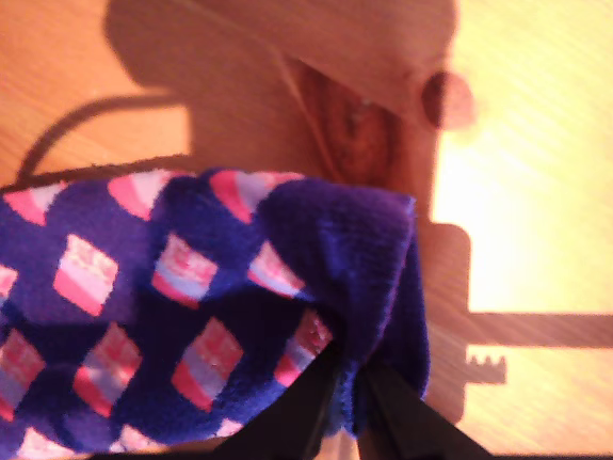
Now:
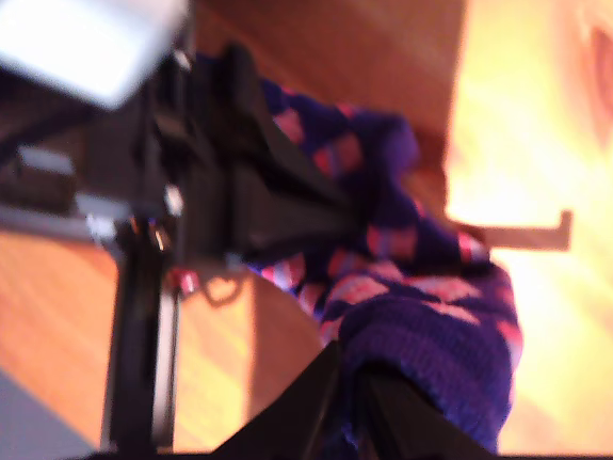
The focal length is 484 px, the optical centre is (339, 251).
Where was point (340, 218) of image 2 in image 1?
moved
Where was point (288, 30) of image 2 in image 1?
out of view
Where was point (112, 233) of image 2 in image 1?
out of view
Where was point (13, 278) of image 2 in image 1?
out of view
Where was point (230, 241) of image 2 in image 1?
moved
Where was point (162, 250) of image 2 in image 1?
out of view
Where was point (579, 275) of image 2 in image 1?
hidden
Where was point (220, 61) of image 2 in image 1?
moved
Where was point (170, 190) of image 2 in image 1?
out of view
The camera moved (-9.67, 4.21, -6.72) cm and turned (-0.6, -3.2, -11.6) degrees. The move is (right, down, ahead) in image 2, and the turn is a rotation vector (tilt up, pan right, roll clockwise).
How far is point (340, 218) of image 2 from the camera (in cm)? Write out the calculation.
In image 1: it moved, so can't triangulate
Depth ≈ 19.1 cm
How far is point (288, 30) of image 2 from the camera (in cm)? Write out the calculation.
In image 1: out of view, so can't triangulate
Depth ≈ 21.6 cm
